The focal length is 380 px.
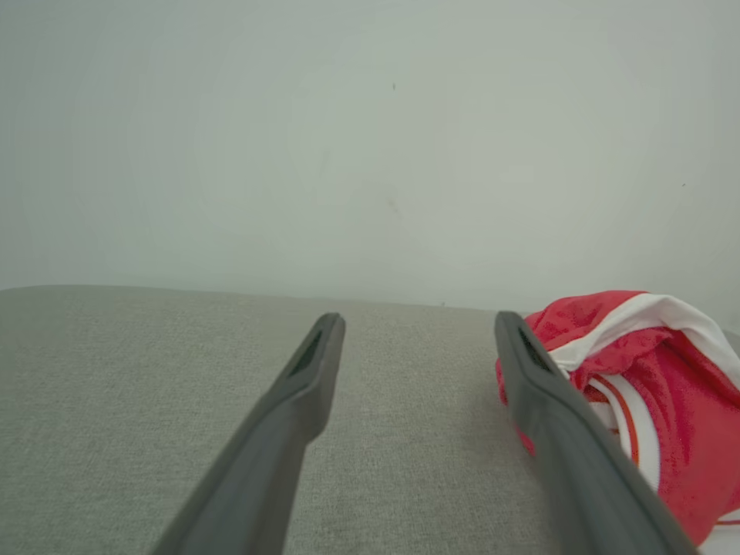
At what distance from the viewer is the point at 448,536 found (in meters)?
0.20

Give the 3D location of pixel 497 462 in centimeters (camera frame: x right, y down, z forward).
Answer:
(8.2, 11.9, 23.9)

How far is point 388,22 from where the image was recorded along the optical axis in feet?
1.57

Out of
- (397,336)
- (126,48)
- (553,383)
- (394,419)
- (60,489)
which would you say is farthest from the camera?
(126,48)

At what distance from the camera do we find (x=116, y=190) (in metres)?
0.54

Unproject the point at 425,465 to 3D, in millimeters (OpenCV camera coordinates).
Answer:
(33, 115, 231)

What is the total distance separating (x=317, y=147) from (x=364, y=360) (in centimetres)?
33.7

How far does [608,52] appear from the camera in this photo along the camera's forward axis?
0.52m

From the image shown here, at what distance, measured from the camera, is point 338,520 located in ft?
0.65

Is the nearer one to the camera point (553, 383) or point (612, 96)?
point (553, 383)

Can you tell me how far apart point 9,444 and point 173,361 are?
0.321ft

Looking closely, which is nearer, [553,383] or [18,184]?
[553,383]

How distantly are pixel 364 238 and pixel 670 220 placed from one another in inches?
22.63

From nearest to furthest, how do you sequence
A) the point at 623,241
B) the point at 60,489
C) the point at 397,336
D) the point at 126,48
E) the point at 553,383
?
1. the point at 553,383
2. the point at 60,489
3. the point at 397,336
4. the point at 126,48
5. the point at 623,241

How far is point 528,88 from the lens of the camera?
1.734 ft

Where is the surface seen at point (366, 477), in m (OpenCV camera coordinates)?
(-0.002, 0.115, 0.221)

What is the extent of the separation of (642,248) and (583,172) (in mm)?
219

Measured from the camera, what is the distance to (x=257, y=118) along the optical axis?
51.3cm

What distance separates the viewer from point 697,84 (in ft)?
1.80

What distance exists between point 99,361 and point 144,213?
0.32m

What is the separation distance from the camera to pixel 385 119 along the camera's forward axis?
1.736 feet

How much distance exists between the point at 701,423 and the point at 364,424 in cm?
18.8

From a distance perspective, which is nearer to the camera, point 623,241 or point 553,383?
point 553,383
